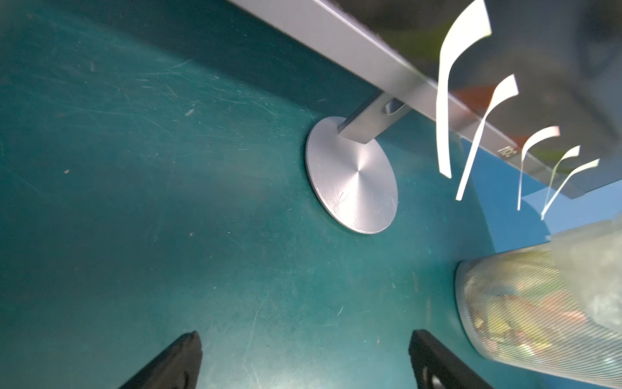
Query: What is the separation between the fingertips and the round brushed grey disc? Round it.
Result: 28cm.
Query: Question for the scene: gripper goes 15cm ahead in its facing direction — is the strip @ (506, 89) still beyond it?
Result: Nope.
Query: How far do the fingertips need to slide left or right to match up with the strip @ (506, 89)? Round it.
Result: 12cm to the right.
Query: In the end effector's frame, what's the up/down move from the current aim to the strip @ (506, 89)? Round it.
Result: 9cm up.
